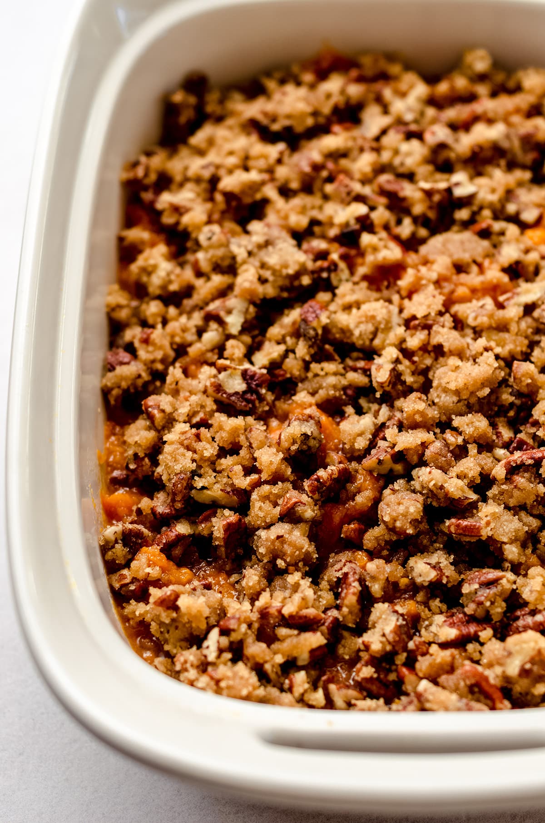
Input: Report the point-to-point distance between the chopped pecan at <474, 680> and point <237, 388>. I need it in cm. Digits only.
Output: 10.0
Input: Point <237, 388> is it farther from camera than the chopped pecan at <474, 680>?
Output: yes
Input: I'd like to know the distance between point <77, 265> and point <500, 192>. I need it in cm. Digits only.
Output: 13.0
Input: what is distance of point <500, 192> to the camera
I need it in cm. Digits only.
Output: 34.5
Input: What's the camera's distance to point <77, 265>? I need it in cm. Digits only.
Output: 30.8
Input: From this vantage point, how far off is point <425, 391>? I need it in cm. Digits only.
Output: 31.2
